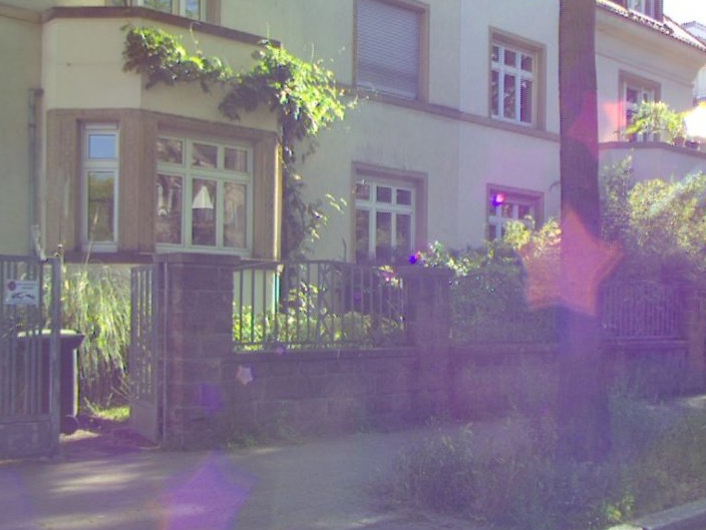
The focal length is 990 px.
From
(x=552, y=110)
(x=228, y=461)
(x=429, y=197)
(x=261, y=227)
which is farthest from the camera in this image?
(x=552, y=110)

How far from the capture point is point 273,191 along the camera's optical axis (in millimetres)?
14921

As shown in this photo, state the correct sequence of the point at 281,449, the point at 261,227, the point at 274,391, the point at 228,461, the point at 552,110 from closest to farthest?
the point at 228,461, the point at 281,449, the point at 274,391, the point at 261,227, the point at 552,110

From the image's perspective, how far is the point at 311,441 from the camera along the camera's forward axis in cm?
954

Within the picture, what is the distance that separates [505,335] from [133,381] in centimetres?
522

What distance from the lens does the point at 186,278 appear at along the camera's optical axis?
9.18m

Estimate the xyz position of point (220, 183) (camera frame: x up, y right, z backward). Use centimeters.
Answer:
(115, -194, -1451)

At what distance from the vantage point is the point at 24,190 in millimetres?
13372

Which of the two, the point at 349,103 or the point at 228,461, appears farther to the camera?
the point at 349,103

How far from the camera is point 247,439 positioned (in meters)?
9.45

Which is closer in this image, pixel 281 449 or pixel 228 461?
pixel 228 461

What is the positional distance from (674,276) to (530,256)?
517 centimetres

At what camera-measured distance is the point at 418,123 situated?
19198mm

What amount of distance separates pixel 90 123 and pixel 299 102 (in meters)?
3.13

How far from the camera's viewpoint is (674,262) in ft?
57.0

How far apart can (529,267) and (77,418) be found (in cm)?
608

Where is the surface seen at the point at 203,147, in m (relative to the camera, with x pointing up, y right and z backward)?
(1.82, -2.41, -15.95)

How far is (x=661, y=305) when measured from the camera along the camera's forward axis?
16.9 meters

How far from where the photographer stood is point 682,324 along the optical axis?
53.4ft

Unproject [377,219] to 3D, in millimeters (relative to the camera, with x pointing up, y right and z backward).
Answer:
(939, 507, -21277)

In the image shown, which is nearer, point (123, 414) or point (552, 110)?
point (123, 414)

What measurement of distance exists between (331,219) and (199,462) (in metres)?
9.62

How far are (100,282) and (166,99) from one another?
276 cm
